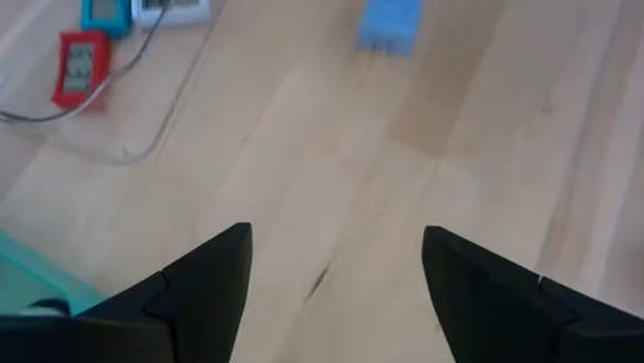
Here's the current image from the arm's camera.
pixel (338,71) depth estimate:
33.2 centimetres
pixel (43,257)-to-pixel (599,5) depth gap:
10.0 centimetres
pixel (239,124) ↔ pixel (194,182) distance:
5.8 centimetres
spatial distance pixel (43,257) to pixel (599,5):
51.7 centimetres
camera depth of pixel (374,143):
31.6 centimetres
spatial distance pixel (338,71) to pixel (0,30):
29.5 centimetres
